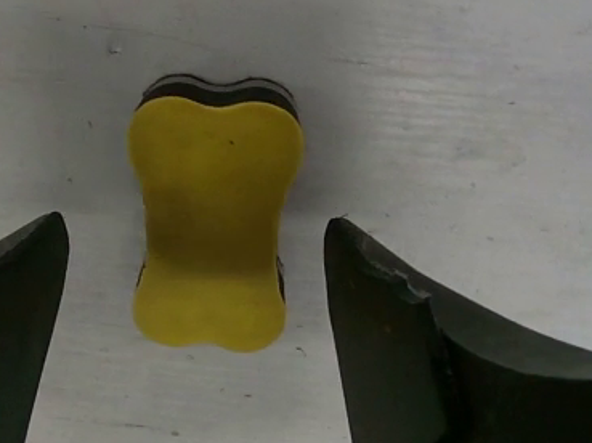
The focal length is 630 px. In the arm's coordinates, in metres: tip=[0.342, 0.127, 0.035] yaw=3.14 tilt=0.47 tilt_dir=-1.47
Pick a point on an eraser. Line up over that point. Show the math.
Eraser: pixel (210, 223)
Where the gripper would land: (195, 224)
Offset right in the picture ≈ 0.004 m
Offset up in the picture ≈ 0.000 m
Picture right, in the arm's axes = (cos(yaw), sin(yaw)) = (cos(3.14), sin(3.14)) = (-1.000, 0.002)
Picture up, in the arm's axes = (-sin(yaw), cos(yaw)) = (-0.002, -1.000)
Move = offset right × picture right + offset up × picture up = 0.004 × (-1.000, 0.002) + 0.000 × (-0.002, -1.000) = (-0.004, 0.000) m
Target = tip + move = (0.342, 0.127) + (-0.004, 0.000) = (0.338, 0.127) m
Distance to move = √((-0.004)² + 0.000²) = 0.004 m
Lined up already (within 0.02 m)? 0.004 < 0.02, so yes
